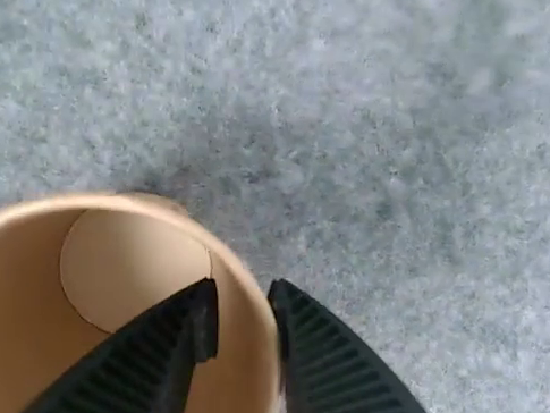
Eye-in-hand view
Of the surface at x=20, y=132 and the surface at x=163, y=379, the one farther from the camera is the surface at x=20, y=132.
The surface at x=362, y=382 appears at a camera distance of 0.096 m.
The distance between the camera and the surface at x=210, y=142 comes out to 0.188 m.
